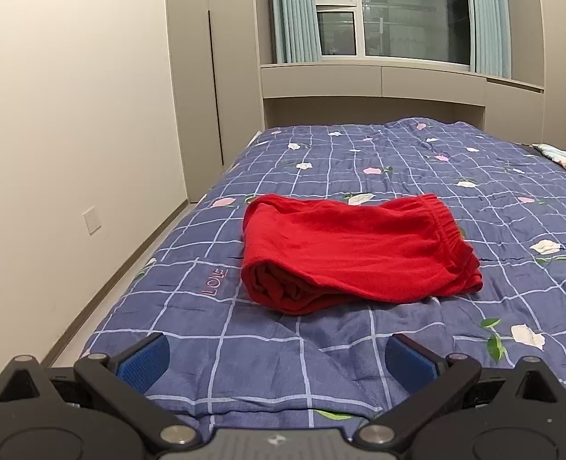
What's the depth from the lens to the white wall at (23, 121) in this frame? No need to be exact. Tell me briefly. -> 81 cm.
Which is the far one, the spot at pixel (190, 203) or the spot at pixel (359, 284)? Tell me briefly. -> The farther one is the spot at pixel (190, 203).
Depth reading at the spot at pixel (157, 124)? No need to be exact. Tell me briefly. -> 170 cm from the camera.
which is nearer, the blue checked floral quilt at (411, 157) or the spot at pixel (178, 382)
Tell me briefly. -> The spot at pixel (178, 382), I think.
